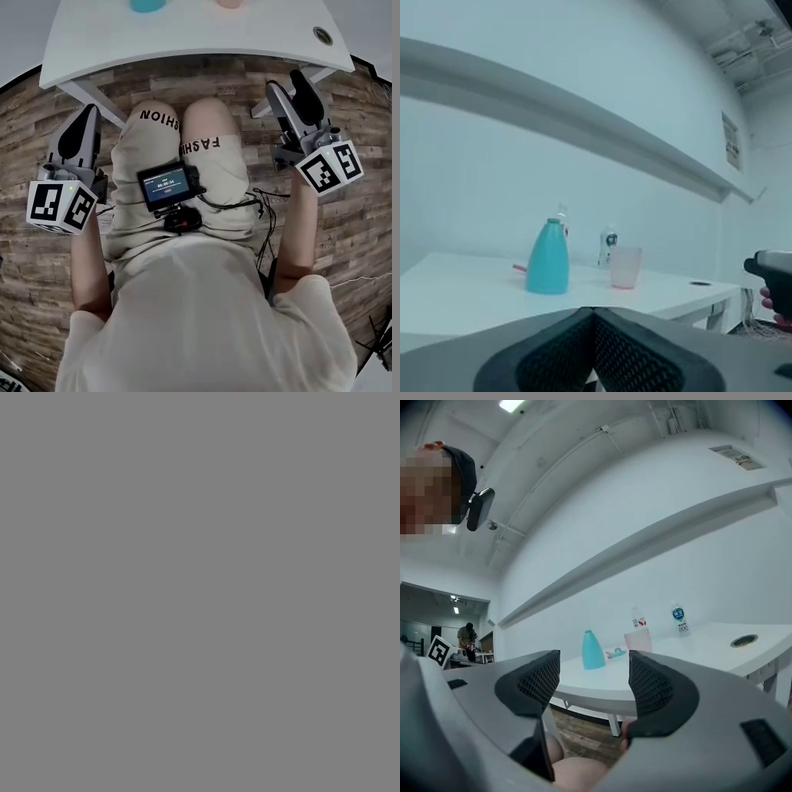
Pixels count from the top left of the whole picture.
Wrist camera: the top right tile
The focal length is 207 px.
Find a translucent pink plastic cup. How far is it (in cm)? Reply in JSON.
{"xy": [624, 267], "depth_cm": 45.9}
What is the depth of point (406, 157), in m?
0.62
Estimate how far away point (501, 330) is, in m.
0.08
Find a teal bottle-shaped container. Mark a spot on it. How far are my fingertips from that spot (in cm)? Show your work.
Where the fingertips would meet: pixel (604, 304), depth ≈ 11.0 cm
Teal bottle-shaped container: pixel (546, 259), depth ≈ 36.3 cm
Ahead = object depth - fingertip depth = 36.3 - 11.0 = 25.3 cm
Right of the fingertips ≈ -8.7 cm
Down from the fingertips ≈ 3.8 cm
Distance = √(ahead² + right² + down²) = √(25.3² + (-8.7)² + 3.8²) = 27.0 cm
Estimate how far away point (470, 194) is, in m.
0.75
